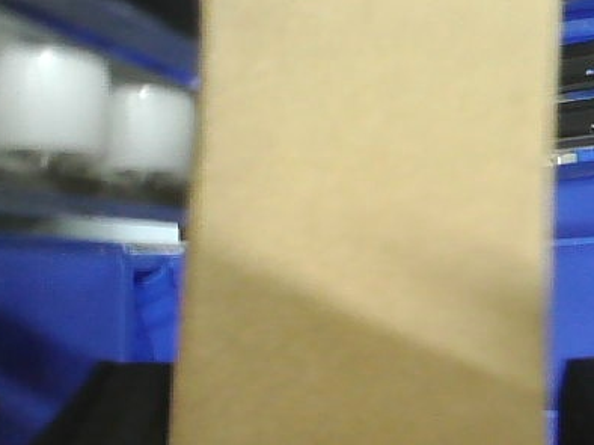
How far does the camera sit from pixel (529, 236)? Give it in inches. Format: JSON
Answer:
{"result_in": 3.6}
Depth estimate for pixel (465, 95), please. Give it in inches. Format: JSON
Answer:
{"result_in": 3.5}
is pixel (235, 151) closer than 1.5 in to the camera
Format: JSON
Answer:
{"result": false}
From where this photo was taken, how far away is pixel (391, 70)? Give it in inches. Format: JSON
Answer:
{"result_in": 3.5}
How far away from the viewer does pixel (344, 432) sit? Give it in inches. Format: JSON
Answer:
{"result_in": 3.6}
Please report the distance between the lens and pixel (537, 136). Give it in inches. Format: JSON
Answer:
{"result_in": 3.6}
How far is pixel (468, 110) from me, looking through this camera? Give it in inches. Format: JSON
Answer:
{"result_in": 3.5}
